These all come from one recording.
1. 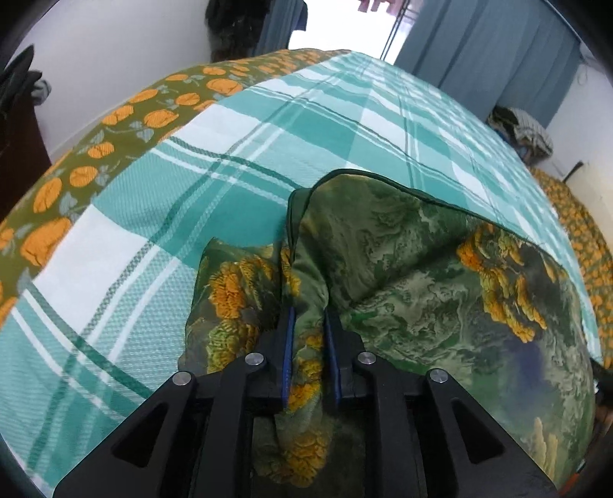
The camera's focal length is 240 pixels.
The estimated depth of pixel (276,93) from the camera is twenty-six centimetres.
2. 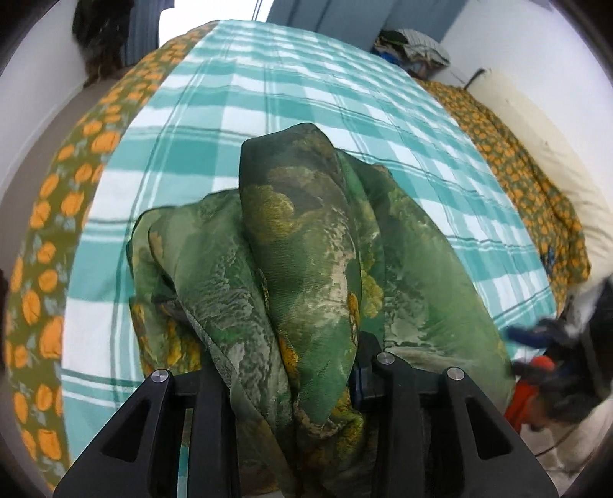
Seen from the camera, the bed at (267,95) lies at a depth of thirty-nine centimetres.
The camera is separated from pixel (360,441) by seven centimetres.
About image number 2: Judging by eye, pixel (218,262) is nine centimetres from the camera.
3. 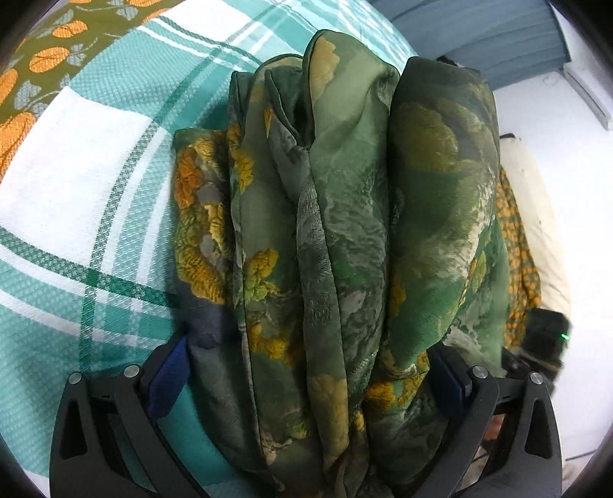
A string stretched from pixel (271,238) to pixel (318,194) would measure two centimetres.
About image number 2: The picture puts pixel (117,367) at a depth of fourteen centimetres.
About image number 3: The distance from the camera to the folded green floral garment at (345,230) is six centimetres.
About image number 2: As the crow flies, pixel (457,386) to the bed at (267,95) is fifty centimetres.
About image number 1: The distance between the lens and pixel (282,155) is nineteen centimetres.
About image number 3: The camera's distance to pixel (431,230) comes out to six centimetres.
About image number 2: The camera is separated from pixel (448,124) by eighty-three centimetres.
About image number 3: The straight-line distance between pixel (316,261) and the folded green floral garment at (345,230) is one centimetre.
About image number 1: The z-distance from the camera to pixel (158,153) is fifteen centimetres.
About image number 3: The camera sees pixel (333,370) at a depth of six centimetres.
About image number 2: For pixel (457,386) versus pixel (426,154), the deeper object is pixel (426,154).
